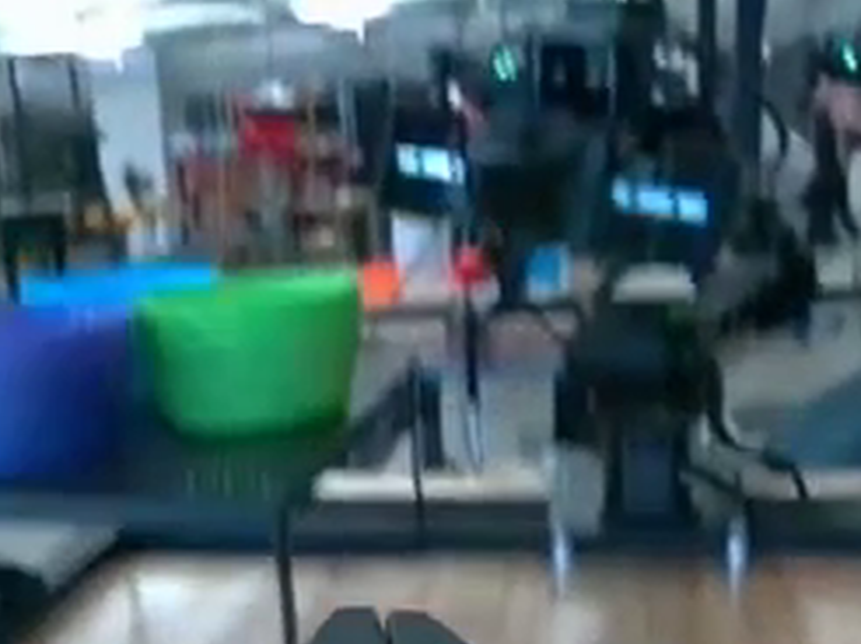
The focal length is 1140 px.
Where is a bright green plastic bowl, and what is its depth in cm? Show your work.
Location: (253, 337)
Edge pixels: (146, 359), (356, 351)
Apparent span = sqrt((356 - 146)^2 + (359 - 351)^2) = 210 px
True span: about 10.2 cm
Depth = focal length * true span / apparent span = 1140 * 10.2 / 210 = 55.4 cm
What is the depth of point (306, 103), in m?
3.610
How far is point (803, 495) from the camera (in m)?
0.722
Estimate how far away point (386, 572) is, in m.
0.731
